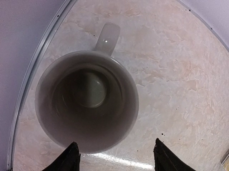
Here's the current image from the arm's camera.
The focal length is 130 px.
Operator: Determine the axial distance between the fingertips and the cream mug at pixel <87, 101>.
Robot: About 13.5 cm
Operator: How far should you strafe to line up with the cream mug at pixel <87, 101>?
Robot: 5.2 cm left
